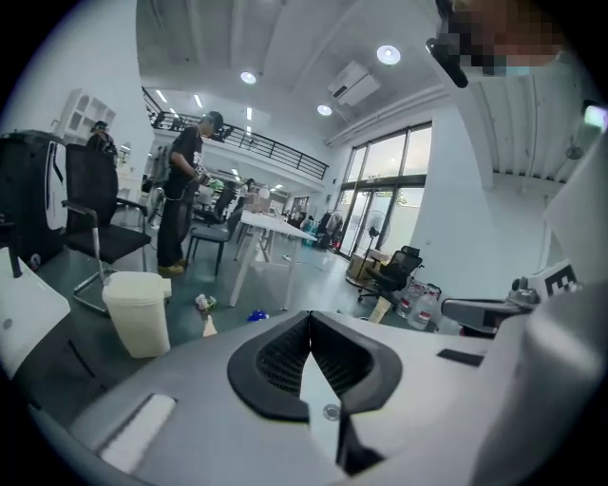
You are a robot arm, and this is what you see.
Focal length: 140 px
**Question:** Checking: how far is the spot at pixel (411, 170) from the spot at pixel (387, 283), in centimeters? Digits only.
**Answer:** 299.1

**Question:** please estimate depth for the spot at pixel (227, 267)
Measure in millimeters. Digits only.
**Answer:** 1649

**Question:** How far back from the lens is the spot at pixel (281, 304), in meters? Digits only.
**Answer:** 1.326

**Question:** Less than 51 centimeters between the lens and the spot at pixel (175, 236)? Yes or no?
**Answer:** No

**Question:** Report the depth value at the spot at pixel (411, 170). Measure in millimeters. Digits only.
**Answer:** 2872

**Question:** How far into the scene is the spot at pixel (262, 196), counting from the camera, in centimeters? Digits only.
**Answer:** 168.8

